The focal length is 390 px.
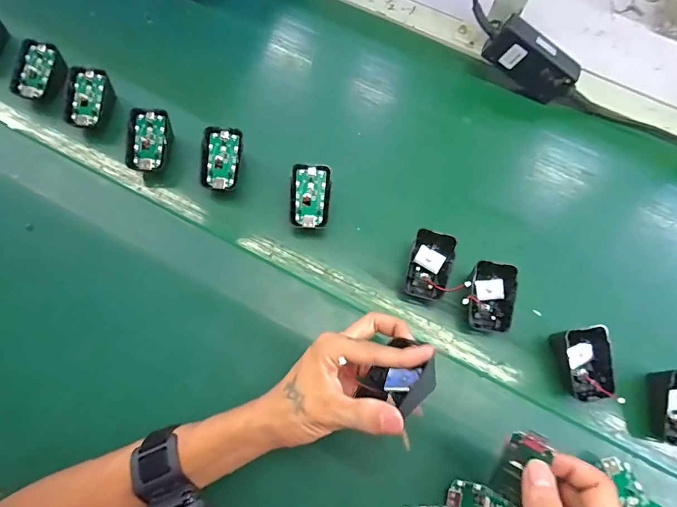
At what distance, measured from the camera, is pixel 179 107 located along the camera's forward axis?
655 mm

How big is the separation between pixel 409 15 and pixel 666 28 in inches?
15.29

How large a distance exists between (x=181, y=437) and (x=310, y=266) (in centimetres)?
19.7

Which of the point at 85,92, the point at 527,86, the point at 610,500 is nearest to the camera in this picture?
the point at 610,500

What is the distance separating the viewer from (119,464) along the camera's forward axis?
0.29 m

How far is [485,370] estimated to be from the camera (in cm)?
39.0

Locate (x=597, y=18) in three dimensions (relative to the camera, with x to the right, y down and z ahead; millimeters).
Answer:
(395, -358, 592)

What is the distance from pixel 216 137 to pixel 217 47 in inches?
12.71

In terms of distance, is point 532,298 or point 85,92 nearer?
point 85,92

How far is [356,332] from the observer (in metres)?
0.33

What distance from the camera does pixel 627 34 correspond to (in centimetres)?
58.3

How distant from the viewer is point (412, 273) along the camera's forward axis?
412mm

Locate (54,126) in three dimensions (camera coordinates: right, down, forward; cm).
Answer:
(-34.0, -15.2, 46.5)

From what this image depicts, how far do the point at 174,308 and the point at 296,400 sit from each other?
58.0 centimetres

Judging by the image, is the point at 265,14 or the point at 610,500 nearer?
the point at 610,500

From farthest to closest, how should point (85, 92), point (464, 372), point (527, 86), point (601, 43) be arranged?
1. point (601, 43)
2. point (527, 86)
3. point (85, 92)
4. point (464, 372)

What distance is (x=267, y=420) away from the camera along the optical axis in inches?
11.37

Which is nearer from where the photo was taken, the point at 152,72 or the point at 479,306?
the point at 479,306

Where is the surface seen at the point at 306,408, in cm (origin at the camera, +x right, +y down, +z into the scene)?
(-2.3, 11.2, 28.2)

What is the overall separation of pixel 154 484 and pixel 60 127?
413 mm

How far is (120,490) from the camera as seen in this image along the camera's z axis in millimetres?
280

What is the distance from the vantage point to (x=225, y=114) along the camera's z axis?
0.73 m

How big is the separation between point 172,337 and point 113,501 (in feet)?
1.85
